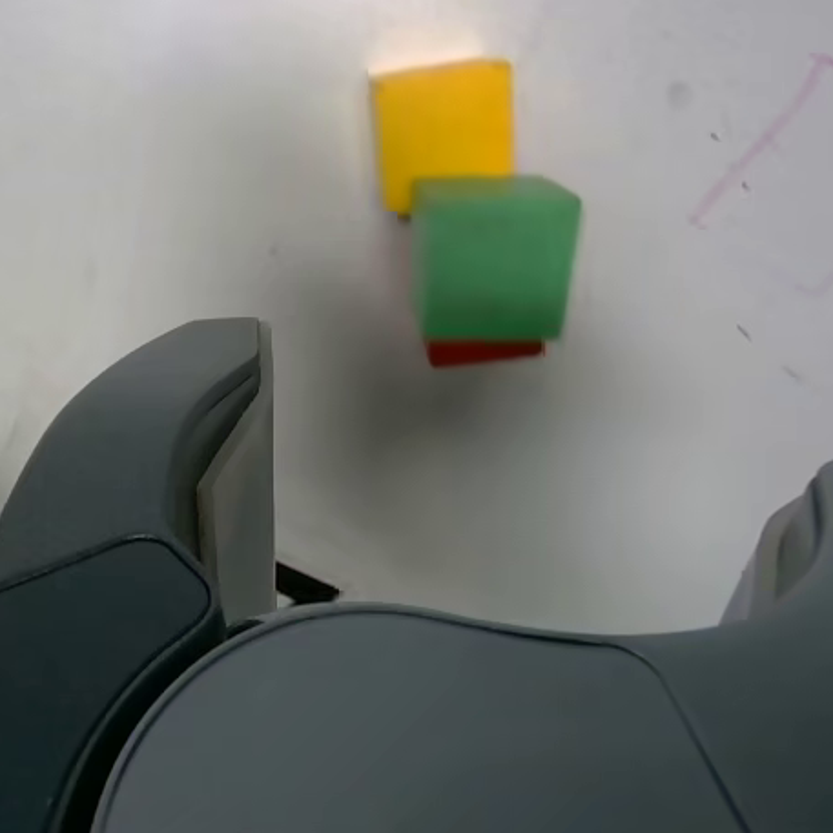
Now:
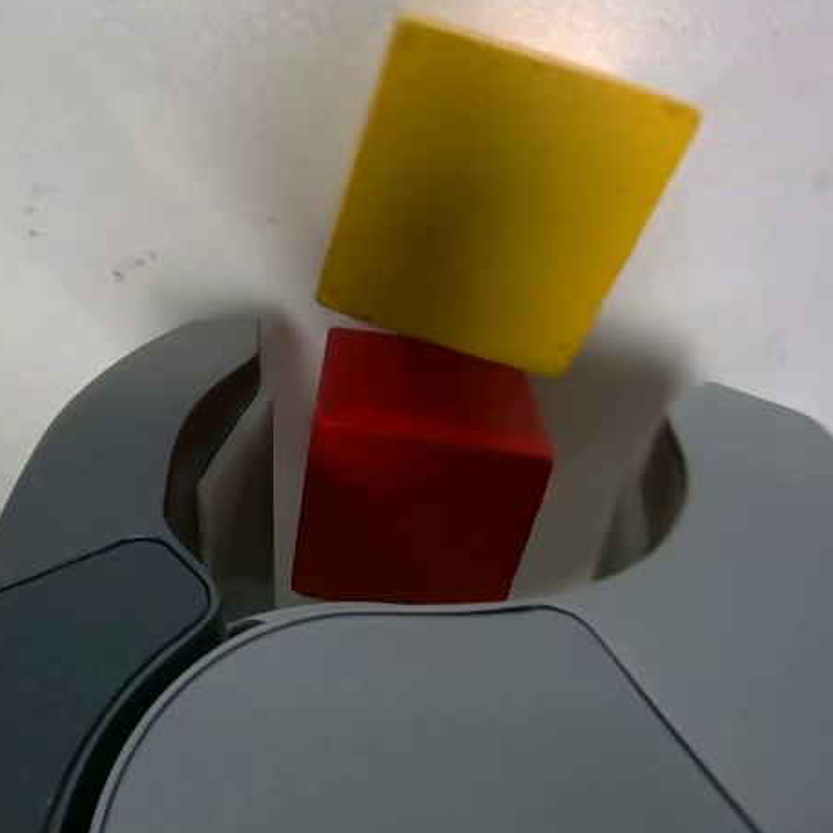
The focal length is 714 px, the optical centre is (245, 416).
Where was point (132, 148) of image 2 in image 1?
[262, 182]
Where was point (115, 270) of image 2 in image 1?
[273, 248]
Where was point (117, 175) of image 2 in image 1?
[259, 198]
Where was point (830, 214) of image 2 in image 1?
[603, 57]
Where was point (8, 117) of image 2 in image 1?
[198, 195]
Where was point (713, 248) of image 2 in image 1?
[559, 98]
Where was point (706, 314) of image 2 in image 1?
[575, 130]
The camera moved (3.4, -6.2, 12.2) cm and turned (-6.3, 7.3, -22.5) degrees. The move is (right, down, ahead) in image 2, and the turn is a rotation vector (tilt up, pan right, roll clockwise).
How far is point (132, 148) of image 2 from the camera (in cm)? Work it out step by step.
In image 1: (262, 182)
Lens distortion: small
Corrected for the turn = (262, 182) rotated by (6.3, -7.3, 22.5) degrees = (280, 102)
Disparity in x = 280 - 132 = 148 px
Pixels from centre = 280 - 245 = 35 px
Depth = (focal length * move right - pixels from centre * move ahead) / disparity = (714 * 3.4 - 35 * 12.2) / 148 = (2427.6 - 427) / 148 = 2000.6 / 148 = 13.5 cm
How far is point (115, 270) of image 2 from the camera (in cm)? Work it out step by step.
In image 1: (273, 248)
Lens distortion: small
Corrected for the turn = (273, 248) rotated by (6.3, -7.3, 22.5) degrees = (263, 172)
Disparity in x = 263 - 115 = 148 px
Pixels from centre = 263 - 245 = 18 px
Depth = (focal length * move right - pixels from centre * move ahead) / disparity = (714 * 3.4 - 18 * 12.2) / 148 = (2427.6 - 219.6) / 148 = 2208 / 148 = 14.9 cm
